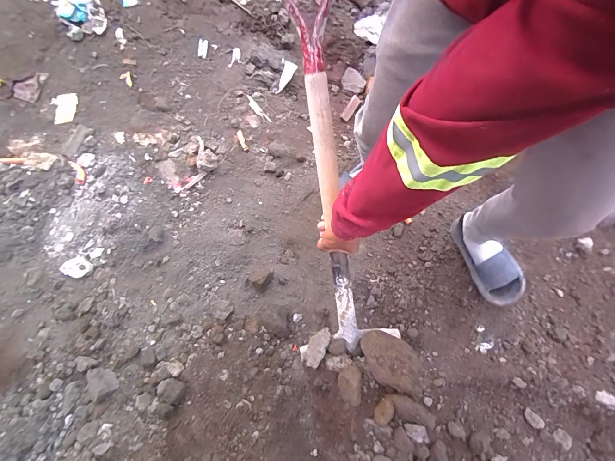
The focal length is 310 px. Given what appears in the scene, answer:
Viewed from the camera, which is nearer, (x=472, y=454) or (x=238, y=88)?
(x=472, y=454)

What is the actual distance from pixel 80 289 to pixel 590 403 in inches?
59.44

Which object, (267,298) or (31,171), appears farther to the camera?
(31,171)

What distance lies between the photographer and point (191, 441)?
0.771m

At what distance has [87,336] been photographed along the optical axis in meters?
0.925

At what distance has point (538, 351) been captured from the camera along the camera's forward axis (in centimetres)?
90.8

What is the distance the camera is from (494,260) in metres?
0.907

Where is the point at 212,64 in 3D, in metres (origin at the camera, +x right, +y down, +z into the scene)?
(-0.360, -0.627, 1.180)

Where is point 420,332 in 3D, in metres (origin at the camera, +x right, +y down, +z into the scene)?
(0.333, 0.303, 0.921)

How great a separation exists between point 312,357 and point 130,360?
587 mm

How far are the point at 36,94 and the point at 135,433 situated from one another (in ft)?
4.043

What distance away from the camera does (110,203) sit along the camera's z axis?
40.18 inches

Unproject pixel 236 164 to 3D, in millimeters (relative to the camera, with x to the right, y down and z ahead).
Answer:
(-244, -228, 1072)

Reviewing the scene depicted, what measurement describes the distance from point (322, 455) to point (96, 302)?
2.633 feet

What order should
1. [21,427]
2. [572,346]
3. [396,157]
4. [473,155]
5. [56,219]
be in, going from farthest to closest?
1. [56,219]
2. [572,346]
3. [21,427]
4. [396,157]
5. [473,155]

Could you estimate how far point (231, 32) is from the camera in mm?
1203

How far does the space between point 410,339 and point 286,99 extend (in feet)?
3.017

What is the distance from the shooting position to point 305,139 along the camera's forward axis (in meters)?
1.091

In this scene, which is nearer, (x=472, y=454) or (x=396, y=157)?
(x=396, y=157)

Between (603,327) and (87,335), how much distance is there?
5.107ft

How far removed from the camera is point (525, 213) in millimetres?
515

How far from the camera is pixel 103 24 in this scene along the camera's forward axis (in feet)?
4.003

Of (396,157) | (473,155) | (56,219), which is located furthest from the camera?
(56,219)
